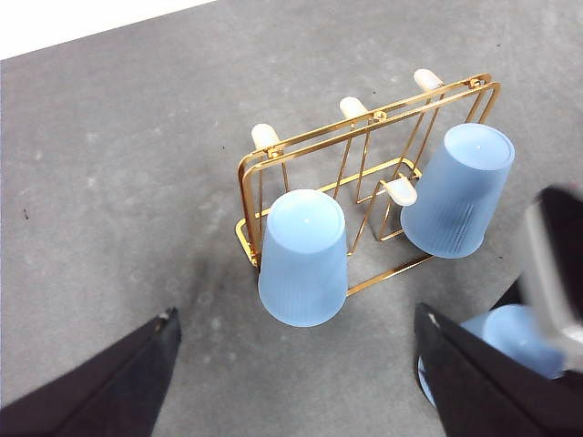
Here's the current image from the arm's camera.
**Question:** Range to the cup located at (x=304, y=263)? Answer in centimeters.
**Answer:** The distance from the camera to the cup located at (x=304, y=263) is 28.5 cm.

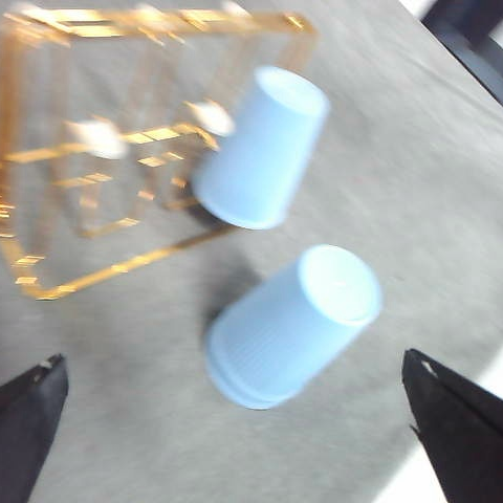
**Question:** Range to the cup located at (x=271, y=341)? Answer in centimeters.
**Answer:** The distance from the camera to the cup located at (x=271, y=341) is 30.7 cm.

